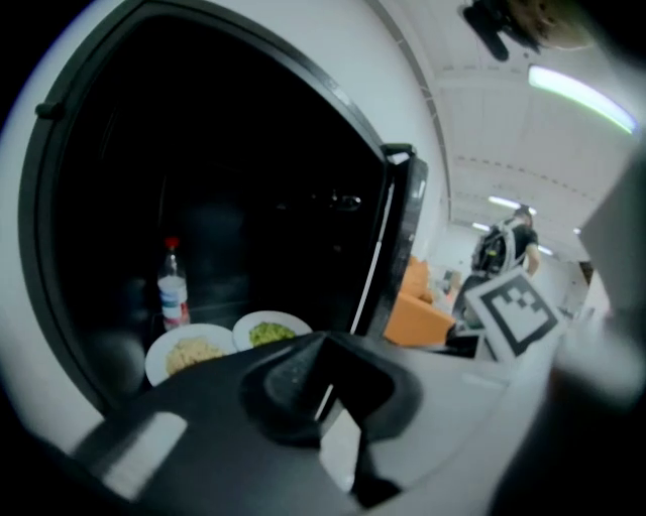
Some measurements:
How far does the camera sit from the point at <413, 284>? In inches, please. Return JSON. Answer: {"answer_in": 48.4}
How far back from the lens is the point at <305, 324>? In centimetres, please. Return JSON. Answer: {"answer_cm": 32.2}
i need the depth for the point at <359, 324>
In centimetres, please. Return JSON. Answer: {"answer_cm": 27.0}
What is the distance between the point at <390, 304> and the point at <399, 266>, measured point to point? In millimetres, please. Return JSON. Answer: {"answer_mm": 71}
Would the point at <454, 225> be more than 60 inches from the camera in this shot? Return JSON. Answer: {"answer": true}
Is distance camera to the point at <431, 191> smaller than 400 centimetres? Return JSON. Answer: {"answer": true}
